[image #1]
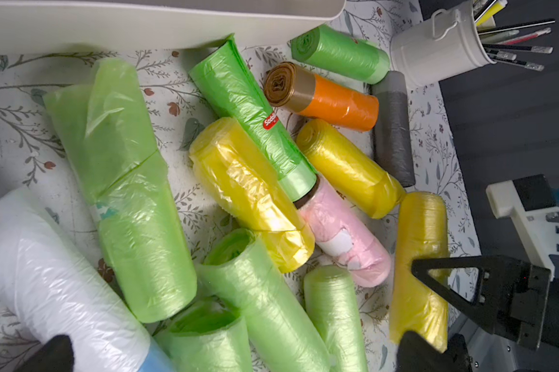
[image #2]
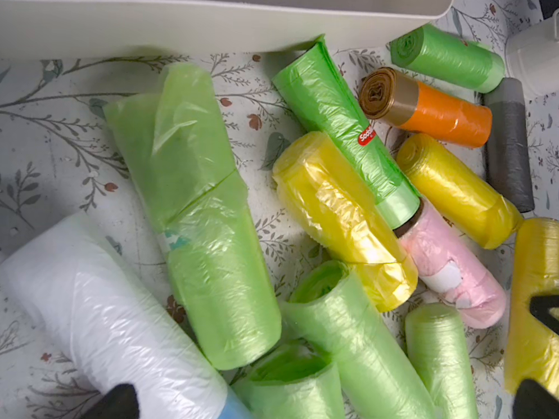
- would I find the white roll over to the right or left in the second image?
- Left
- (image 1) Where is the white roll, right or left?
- Left
